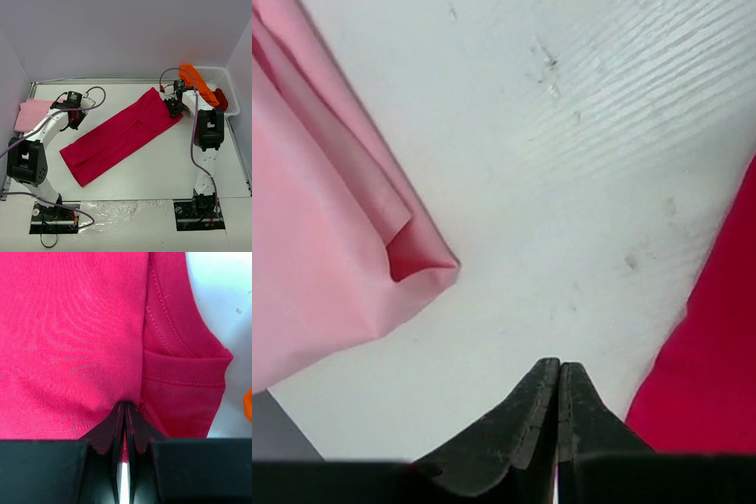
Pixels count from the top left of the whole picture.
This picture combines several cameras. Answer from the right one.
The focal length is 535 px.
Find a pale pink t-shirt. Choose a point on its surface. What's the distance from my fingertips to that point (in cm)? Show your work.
Where the fingertips would meet: pixel (560, 370), depth ≈ 14.9 cm
Pale pink t-shirt: pixel (260, 206), depth ≈ 25.7 cm
Forward = object depth - fingertip depth = 25.7 - 14.9 = 10.8 cm
Right of the fingertips ≈ -15.0 cm
Down from the fingertips ≈ -6.7 cm
Straight-line distance = √(forward² + right² + down²) = √(10.8² + (-15.0)² + (-6.7)²) = 19.7 cm
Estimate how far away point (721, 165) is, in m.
0.199
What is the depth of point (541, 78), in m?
0.206
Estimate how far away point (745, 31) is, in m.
0.177
